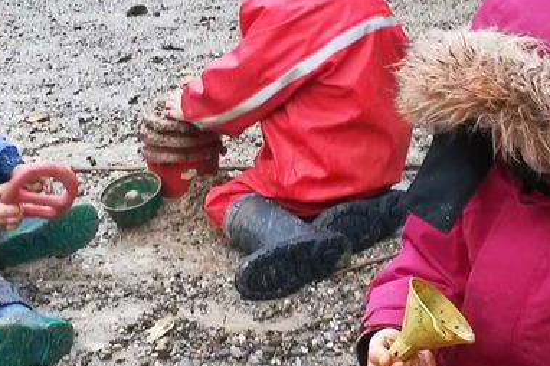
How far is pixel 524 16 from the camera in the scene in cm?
174

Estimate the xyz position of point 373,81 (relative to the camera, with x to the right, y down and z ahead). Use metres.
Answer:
(0.27, -0.28, 3.15)

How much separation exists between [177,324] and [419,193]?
4.01 ft

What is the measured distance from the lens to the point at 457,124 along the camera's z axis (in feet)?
5.79

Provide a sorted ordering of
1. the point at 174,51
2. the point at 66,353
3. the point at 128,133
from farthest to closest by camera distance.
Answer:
1. the point at 174,51
2. the point at 128,133
3. the point at 66,353

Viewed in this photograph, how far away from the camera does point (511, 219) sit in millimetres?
1886

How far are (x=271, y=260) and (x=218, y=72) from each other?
22.6 inches

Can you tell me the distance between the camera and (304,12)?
10.3ft

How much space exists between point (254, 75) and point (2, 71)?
2.36 m

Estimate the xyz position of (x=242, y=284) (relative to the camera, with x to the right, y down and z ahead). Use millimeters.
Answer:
(-84, 262, 2968)

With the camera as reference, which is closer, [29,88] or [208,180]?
[208,180]

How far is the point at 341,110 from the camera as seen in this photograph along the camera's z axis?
3.15 meters

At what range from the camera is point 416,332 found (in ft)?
5.77

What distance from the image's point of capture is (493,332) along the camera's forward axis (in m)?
1.90

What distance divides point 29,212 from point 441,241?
1327 mm

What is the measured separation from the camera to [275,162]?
3.27 m

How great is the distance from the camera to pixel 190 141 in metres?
3.53

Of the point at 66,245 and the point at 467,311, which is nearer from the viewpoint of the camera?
the point at 467,311

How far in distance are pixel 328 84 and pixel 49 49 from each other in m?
2.72

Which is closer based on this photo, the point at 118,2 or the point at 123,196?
the point at 123,196

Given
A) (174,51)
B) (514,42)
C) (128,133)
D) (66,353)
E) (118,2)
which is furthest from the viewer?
(118,2)

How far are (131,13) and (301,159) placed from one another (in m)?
3.06

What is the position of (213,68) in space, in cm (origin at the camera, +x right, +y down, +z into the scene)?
(-17, -32, 319)
